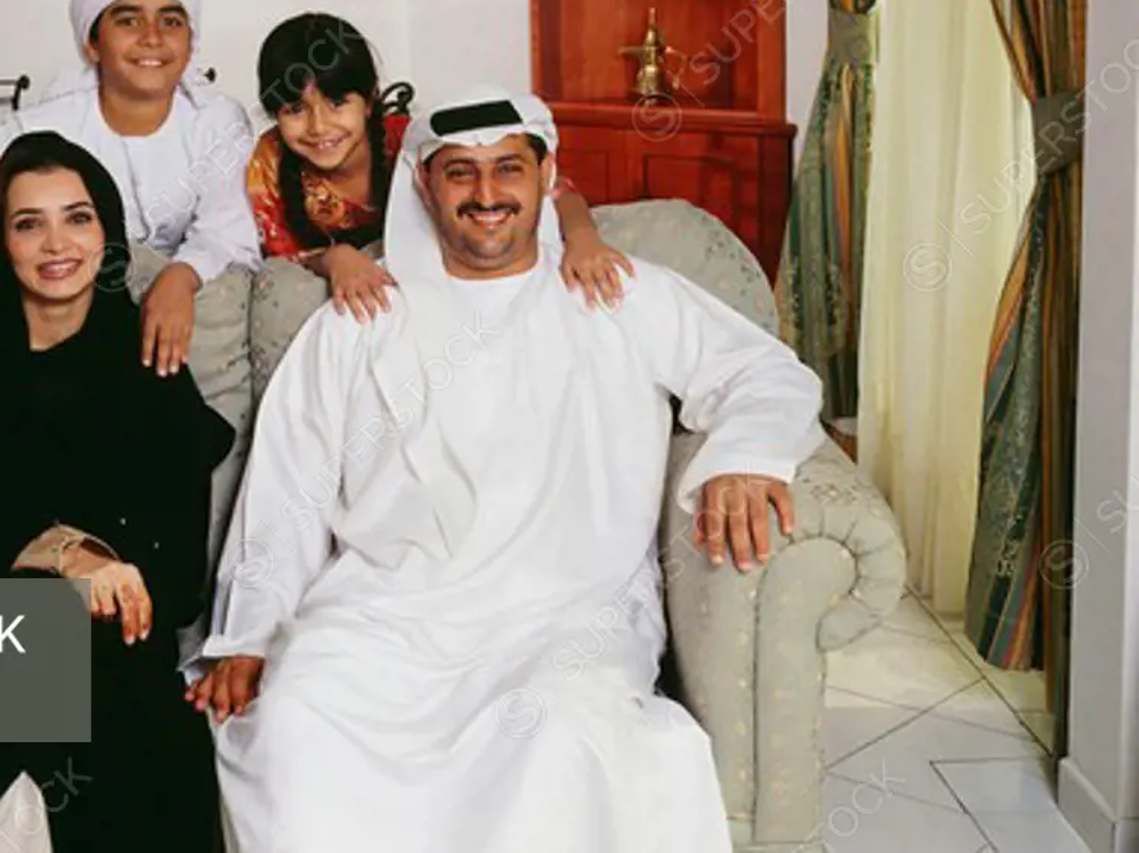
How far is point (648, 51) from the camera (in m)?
6.070
